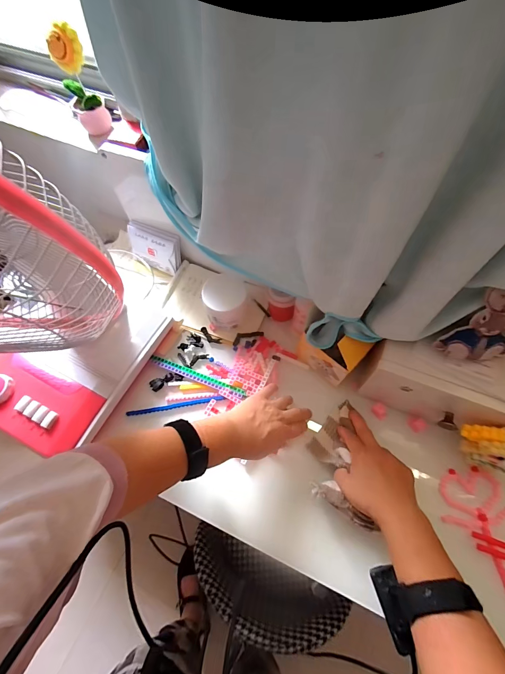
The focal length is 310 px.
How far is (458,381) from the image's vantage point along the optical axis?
15.63 inches

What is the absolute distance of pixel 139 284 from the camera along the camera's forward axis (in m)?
0.608

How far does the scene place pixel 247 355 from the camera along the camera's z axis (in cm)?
55.5

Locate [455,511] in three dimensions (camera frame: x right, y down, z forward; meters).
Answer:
(0.282, 0.242, 0.432)

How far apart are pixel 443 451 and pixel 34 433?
626 millimetres

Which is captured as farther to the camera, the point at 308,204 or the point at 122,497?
the point at 308,204

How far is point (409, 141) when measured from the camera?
10.10 inches

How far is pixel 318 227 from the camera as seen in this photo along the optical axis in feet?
1.165

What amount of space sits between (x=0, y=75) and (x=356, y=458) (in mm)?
1113

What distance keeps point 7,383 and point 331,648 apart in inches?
26.55

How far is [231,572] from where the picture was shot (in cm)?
67.2

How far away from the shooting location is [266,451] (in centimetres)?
42.4

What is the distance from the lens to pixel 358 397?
1.667 feet

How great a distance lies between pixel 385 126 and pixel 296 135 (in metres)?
0.078

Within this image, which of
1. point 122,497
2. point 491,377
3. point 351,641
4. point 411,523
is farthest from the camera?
point 351,641

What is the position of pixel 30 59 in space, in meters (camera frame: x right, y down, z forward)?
(-0.539, -0.673, 0.755)

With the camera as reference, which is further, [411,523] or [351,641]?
[351,641]

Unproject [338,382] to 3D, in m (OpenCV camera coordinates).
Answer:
(0.137, 0.073, 0.498)

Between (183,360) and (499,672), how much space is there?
1.616 ft

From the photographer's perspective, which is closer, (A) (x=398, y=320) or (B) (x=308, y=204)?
(B) (x=308, y=204)

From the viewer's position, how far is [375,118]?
0.262 metres

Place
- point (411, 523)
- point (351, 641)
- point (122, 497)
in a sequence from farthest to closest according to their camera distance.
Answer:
point (351, 641) → point (411, 523) → point (122, 497)

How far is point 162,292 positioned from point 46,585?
48.0 centimetres
